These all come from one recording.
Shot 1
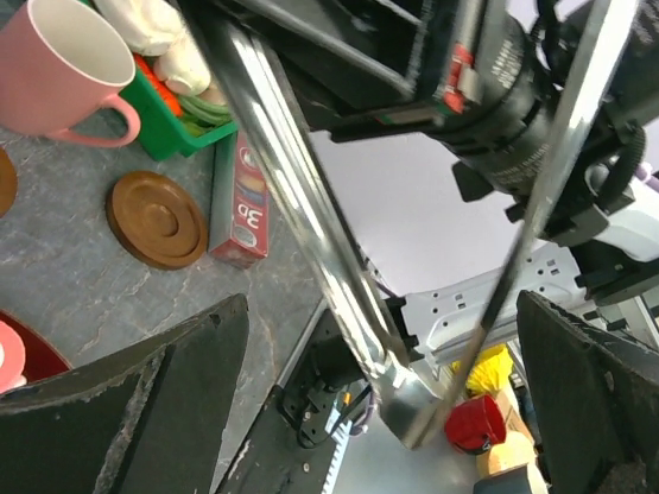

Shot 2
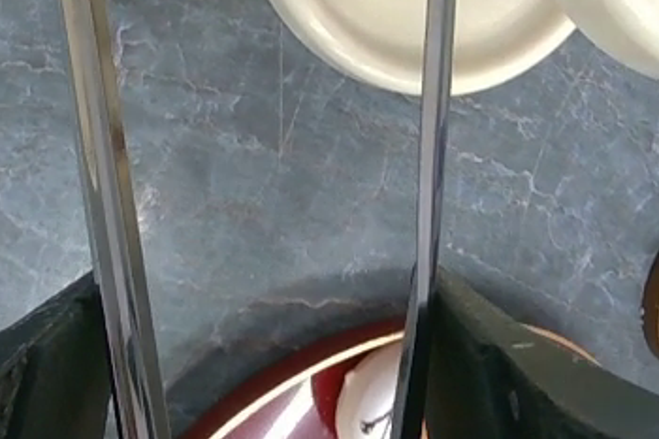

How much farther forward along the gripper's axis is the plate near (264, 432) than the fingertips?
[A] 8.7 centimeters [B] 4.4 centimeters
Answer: [B] 4.4 centimeters
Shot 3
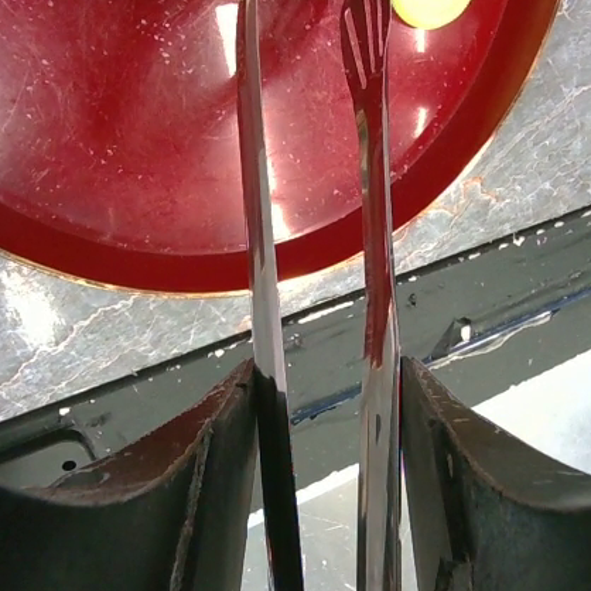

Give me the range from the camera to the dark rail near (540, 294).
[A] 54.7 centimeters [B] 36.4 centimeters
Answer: [B] 36.4 centimeters
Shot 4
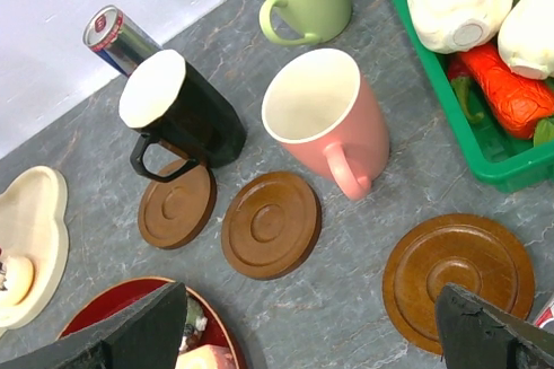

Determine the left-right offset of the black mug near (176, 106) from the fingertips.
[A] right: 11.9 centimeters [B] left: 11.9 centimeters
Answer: [B] left: 11.9 centimeters
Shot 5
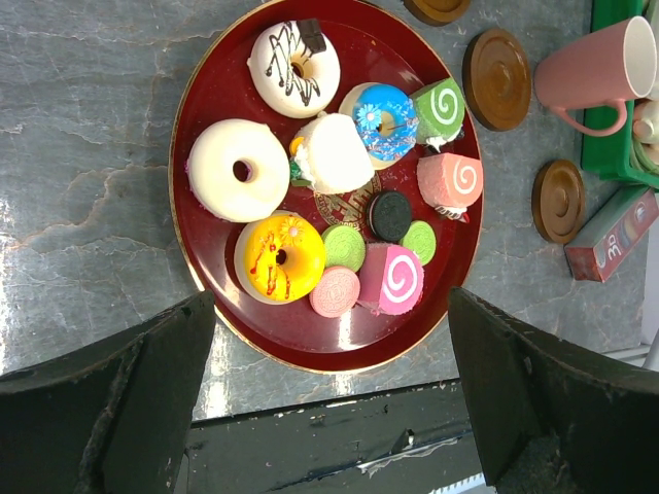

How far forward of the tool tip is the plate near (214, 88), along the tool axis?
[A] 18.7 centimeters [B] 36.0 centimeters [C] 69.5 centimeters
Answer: [A] 18.7 centimeters
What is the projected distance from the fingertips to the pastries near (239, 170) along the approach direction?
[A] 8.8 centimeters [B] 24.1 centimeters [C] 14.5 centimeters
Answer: [C] 14.5 centimeters
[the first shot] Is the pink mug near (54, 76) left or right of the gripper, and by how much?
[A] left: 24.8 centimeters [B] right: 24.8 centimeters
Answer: [A] left: 24.8 centimeters
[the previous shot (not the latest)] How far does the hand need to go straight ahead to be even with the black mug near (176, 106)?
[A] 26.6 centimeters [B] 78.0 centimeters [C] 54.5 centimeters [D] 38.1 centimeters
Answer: [A] 26.6 centimeters
